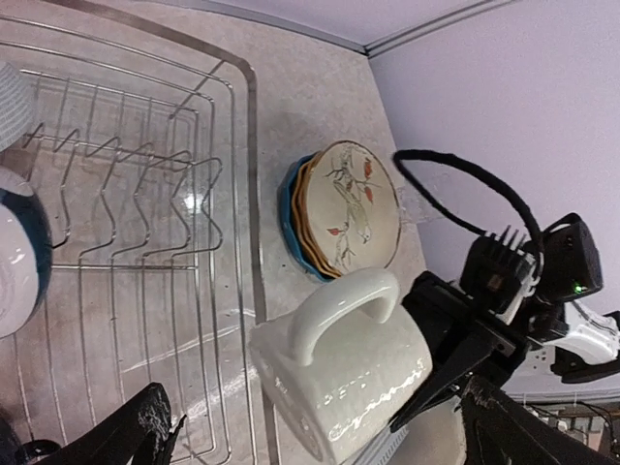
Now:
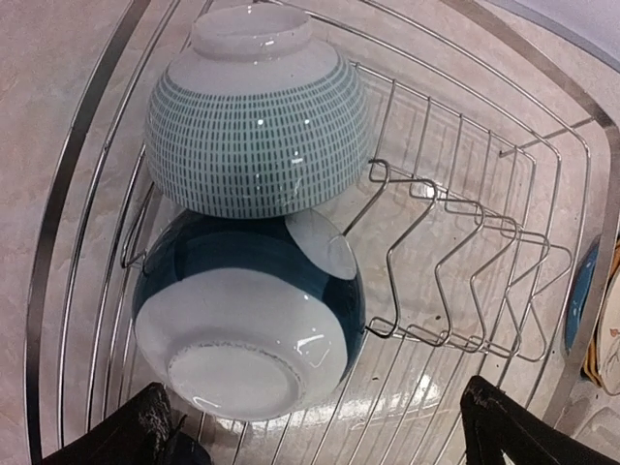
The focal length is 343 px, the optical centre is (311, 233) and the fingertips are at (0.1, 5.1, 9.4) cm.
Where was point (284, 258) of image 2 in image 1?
out of view
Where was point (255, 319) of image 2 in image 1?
out of view
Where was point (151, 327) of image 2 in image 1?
out of view
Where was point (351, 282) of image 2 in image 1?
[26, 199]
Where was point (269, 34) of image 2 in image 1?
out of view
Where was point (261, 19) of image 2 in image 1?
out of view
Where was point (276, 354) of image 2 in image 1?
out of view
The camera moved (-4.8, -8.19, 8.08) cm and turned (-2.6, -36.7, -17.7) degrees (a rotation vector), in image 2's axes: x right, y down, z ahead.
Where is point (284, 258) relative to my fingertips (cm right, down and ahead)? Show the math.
Match in image 1: out of view, so can't triangulate
Depth ~ 12.1 cm
Right of the camera = (x - centre x) * depth / focal length = (284 - 311) * 12.1 / 343 = -1.0 cm
Down from the camera = (y - centre y) * depth / focal length = (258 - 233) * 12.1 / 343 = 0.9 cm
Offset = (right, down, depth) - fingertips = (-1.0, 0.9, 12.1) - (0.1, 5.1, 9.4) = (-1.1, -4.2, 2.7) cm
Between the fingers? no
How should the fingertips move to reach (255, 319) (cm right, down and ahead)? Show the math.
Match in image 1: out of view, so can't triangulate
Depth ~ 11.5 cm
Right of the camera = (x - centre x) * depth / focal length = (255 - 311) * 11.5 / 343 = -1.9 cm
Down from the camera = (y - centre y) * depth / focal length = (319 - 233) * 11.5 / 343 = 2.9 cm
Offset = (right, down, depth) - fingertips = (-1.9, 2.9, 11.5) - (0.1, 5.1, 9.4) = (-2.0, -2.2, 2.1) cm
Between the fingers? no
